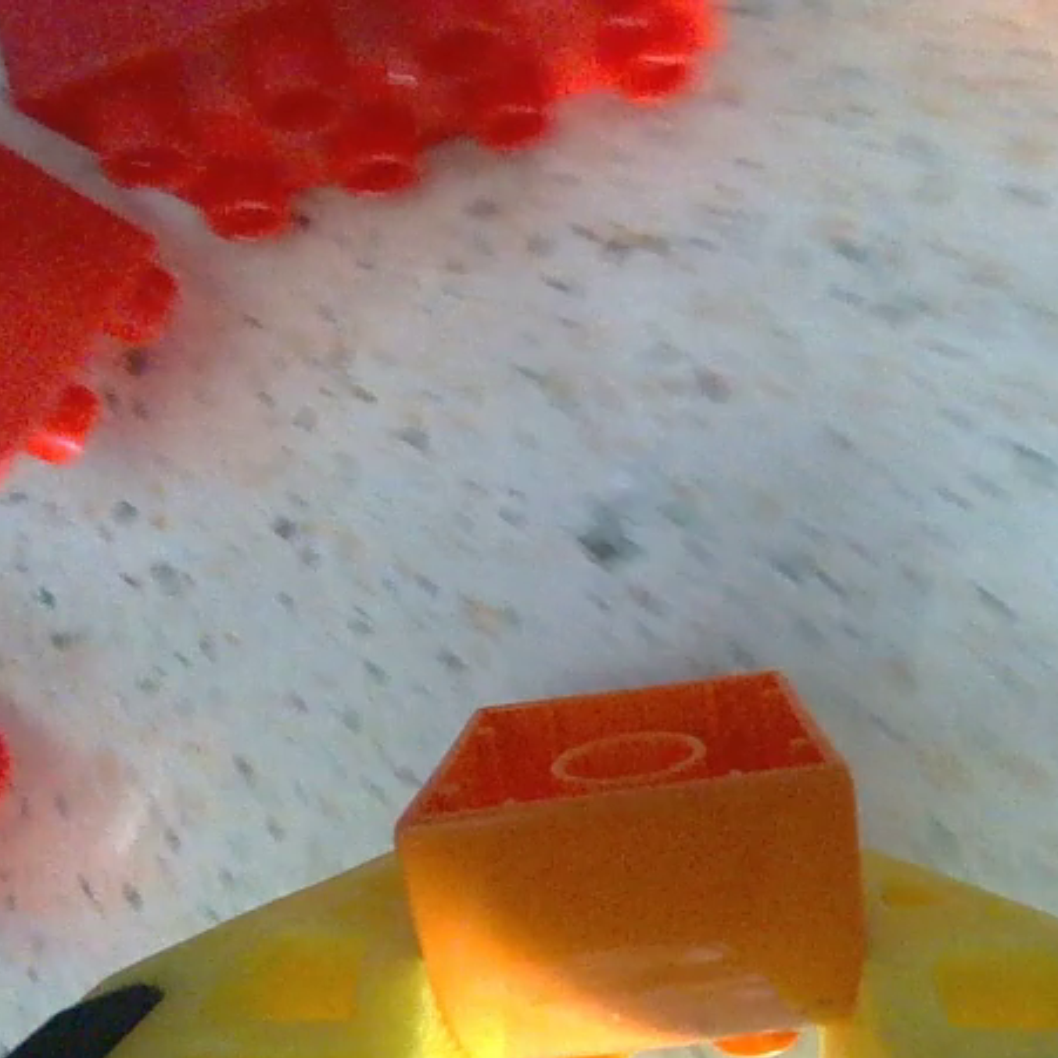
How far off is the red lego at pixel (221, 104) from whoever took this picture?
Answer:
About 8.3 centimetres.
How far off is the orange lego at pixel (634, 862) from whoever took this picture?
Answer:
About 6.1 centimetres.
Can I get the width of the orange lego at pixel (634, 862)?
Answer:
Just about 3.0 centimetres.
